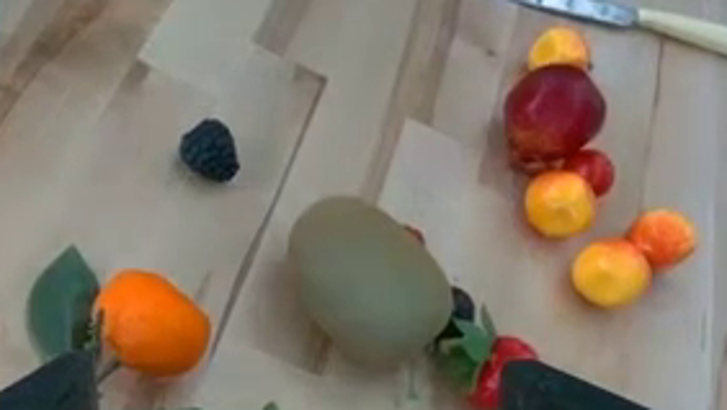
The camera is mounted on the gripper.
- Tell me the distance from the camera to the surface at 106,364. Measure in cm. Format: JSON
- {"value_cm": 29.4}
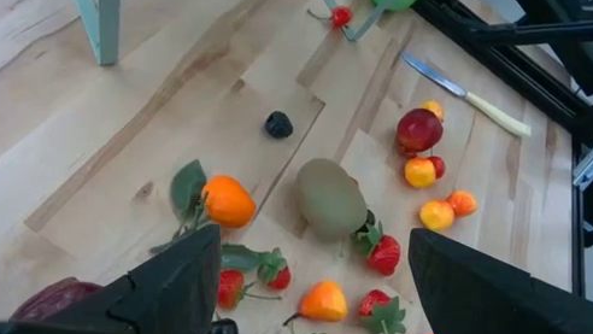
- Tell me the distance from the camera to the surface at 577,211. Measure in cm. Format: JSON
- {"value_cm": 54.0}
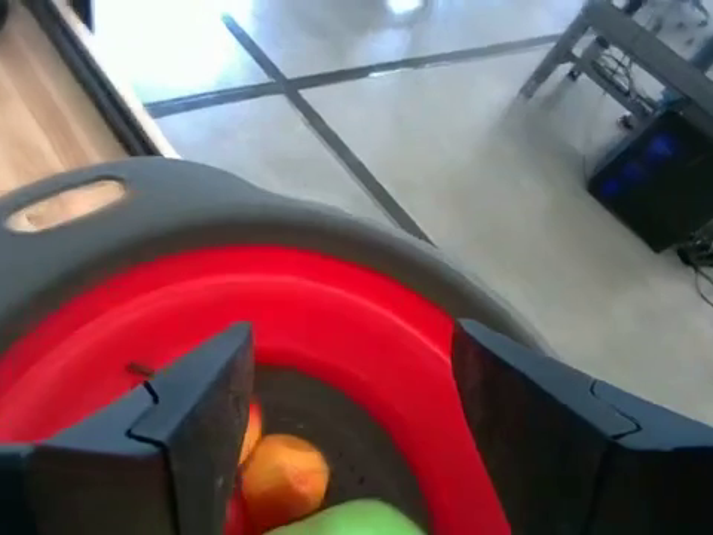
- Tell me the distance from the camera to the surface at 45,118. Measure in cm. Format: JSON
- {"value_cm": 40.4}
